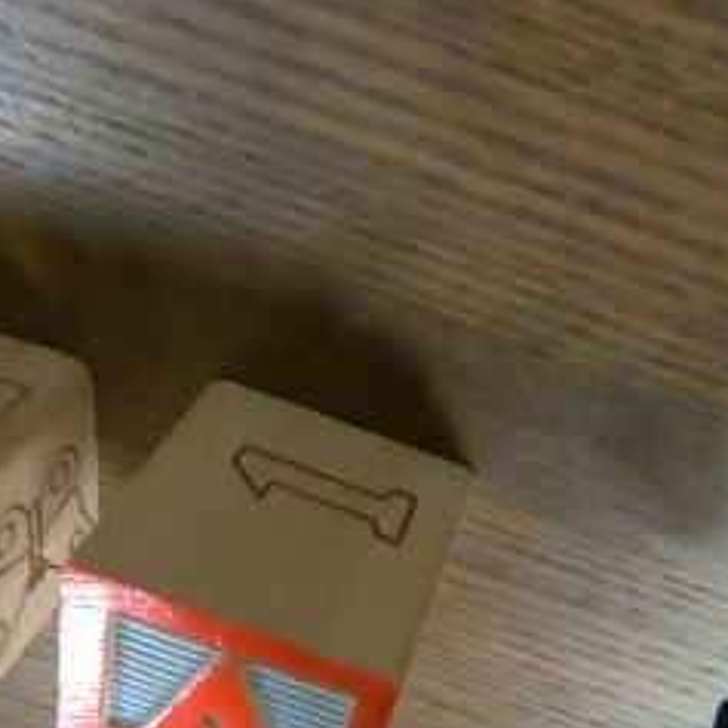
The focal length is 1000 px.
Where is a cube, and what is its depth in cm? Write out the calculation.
Pixel: (253, 579)
Edge pixels: (84, 550), (407, 668)
Size in the image = √((407 − 84)² + (668 − 550)²) = 344 px
Actual size ≈ 2.9 cm
Distance from the camera = focal length × actual size ÷ size in the image = 1000 × 2.9 ÷ 344 = 8.4 cm
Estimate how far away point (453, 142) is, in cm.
8.6
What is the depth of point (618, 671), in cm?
12.0
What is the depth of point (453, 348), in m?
0.098
